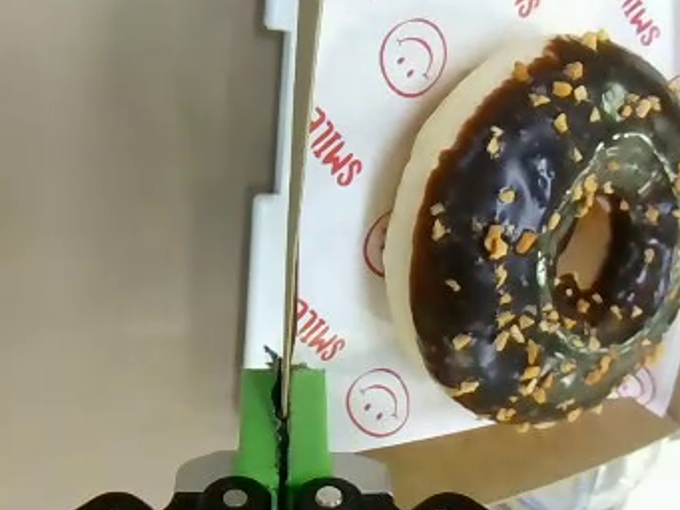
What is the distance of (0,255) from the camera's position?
397mm

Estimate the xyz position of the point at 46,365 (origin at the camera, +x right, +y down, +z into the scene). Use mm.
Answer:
(-183, 72, 426)

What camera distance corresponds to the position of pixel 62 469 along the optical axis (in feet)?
1.468

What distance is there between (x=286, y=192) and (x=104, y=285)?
126 mm

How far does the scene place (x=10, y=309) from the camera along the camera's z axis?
408 millimetres

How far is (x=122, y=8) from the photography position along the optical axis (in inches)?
15.31

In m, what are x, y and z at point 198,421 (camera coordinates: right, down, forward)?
(-0.095, 0.115, 0.477)

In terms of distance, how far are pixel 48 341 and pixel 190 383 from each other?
99 mm

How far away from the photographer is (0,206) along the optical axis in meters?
0.389

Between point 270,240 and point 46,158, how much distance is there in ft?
0.472

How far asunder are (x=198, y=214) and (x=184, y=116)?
0.202 ft

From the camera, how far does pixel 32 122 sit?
0.386m

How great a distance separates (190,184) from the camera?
17.06 inches

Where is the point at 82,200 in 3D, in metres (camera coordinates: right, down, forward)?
(-0.153, -0.032, 0.409)

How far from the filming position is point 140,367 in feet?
1.480

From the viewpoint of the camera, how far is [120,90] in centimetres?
40.1

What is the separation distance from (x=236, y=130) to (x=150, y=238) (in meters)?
0.085

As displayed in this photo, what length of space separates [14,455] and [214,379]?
14.5 centimetres
